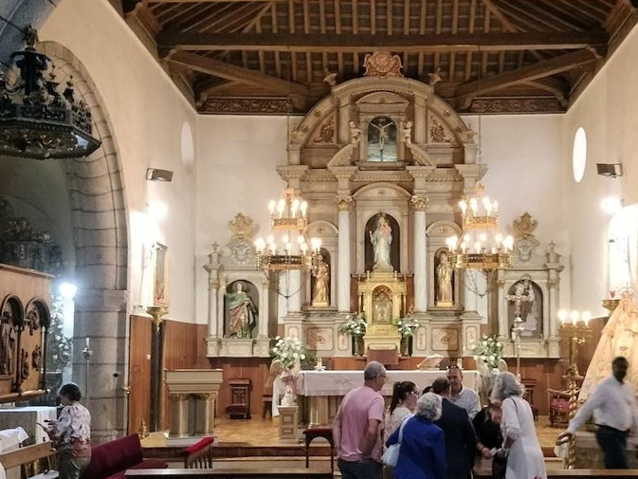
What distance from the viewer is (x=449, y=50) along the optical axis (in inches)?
637

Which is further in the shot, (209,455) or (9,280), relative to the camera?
(209,455)

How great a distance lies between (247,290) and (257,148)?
2921 millimetres

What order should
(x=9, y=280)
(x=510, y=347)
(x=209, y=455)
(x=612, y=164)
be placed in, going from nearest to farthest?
(x=9, y=280) < (x=209, y=455) < (x=612, y=164) < (x=510, y=347)

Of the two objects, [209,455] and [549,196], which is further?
[549,196]

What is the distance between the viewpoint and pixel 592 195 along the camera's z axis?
1476cm

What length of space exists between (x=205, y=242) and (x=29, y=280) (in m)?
11.3

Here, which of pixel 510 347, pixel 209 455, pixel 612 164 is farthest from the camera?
pixel 510 347

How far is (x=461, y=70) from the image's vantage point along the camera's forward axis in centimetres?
1783

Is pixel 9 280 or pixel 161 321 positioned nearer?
pixel 9 280

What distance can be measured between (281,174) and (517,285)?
17.2 feet

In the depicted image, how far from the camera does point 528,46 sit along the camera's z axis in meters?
14.8

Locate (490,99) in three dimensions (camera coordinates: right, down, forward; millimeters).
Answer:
(3549, -2897, 17931)

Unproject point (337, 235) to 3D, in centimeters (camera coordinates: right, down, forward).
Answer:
(37, -7, 1771)

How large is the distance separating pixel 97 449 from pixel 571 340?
9992mm

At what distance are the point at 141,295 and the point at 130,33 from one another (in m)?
3.93

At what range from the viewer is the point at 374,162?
17788mm

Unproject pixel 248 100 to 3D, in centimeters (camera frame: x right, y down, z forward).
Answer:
(-143, -285, 1813)

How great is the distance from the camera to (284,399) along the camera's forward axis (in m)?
13.1

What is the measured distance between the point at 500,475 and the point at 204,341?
1090cm

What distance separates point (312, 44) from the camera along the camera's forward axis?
15236mm

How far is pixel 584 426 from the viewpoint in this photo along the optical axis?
942 centimetres

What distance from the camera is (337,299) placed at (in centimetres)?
1750
